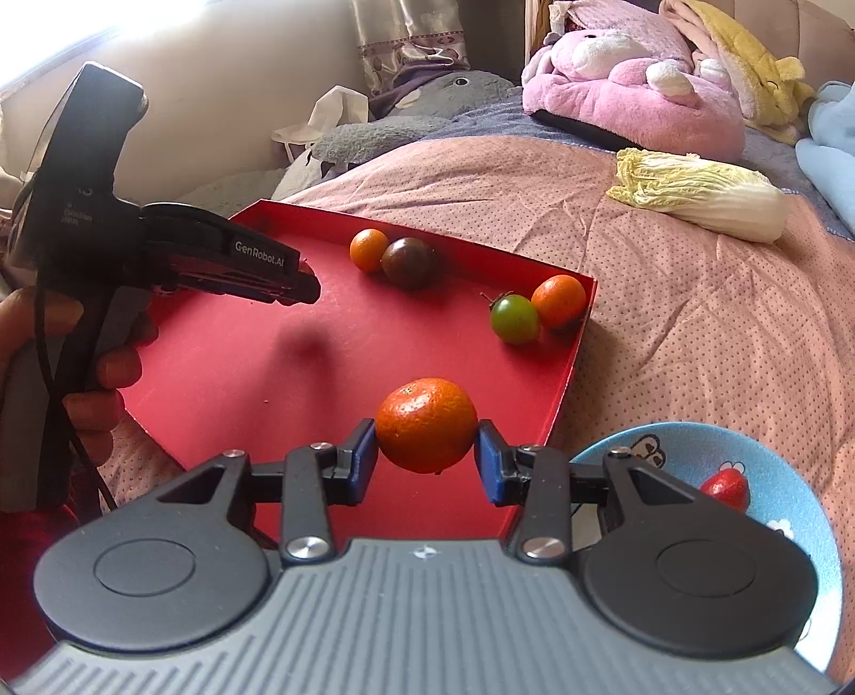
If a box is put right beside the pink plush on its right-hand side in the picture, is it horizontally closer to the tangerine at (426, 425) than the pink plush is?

no

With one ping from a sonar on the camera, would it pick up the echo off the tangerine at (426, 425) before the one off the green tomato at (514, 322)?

yes

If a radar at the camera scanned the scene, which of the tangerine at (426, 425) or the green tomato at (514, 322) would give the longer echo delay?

the green tomato

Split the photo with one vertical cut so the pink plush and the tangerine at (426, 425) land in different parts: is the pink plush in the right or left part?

right

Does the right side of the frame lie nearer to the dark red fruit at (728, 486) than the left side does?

yes

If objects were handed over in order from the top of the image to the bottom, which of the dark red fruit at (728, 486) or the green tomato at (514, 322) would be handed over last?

the dark red fruit

